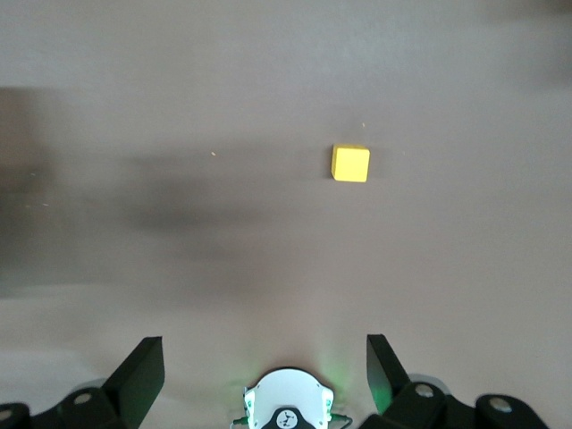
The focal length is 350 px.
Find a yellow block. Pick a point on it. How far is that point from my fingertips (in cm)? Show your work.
Where the fingertips would meet: at (265, 341), depth ≈ 16.4 cm
Yellow block: at (350, 158), depth ≈ 51.9 cm
Ahead = object depth - fingertip depth = 51.9 - 16.4 = 35.5 cm
Right of the fingertips ≈ 10.5 cm
Down from the fingertips ≈ -14.6 cm
Distance = √(ahead² + right² + down²) = √(35.5² + 10.5² + (-14.6)²) = 39.8 cm
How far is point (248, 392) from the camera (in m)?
0.73
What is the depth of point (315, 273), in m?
0.64
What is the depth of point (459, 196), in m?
0.58
